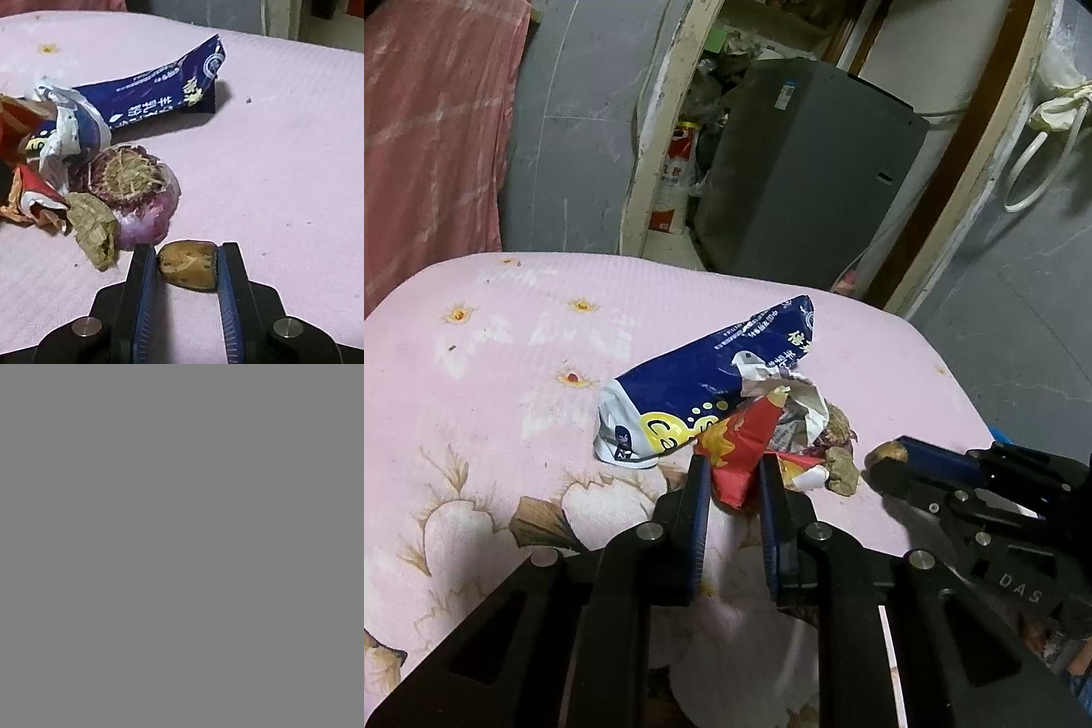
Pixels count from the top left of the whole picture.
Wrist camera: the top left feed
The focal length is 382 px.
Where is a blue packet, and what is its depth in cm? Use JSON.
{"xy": [153, 101], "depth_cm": 17.5}
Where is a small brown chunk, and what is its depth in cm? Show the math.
Location: (188, 265)
Opposite edges: (188, 239), (188, 290)
Apparent size = 290 − 239 = 51 px
Real size ≈ 1.6 cm
Distance = focal length × real size ÷ apparent size = 382 × 1.6 ÷ 51 = 12.0 cm
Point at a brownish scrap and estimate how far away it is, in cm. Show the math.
Location: (93, 232)
Opposite edges: (75, 192), (114, 264)
Apparent size = √((114 − 75)² + (264 − 192)²) = 82 px
Real size ≈ 2.9 cm
Distance = focal length × real size ÷ apparent size = 382 × 2.9 ÷ 82 = 13.5 cm
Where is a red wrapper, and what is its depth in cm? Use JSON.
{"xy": [11, 127], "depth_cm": 13.8}
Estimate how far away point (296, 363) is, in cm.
6.8
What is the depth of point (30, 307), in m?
0.115
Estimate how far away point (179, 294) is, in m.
0.118
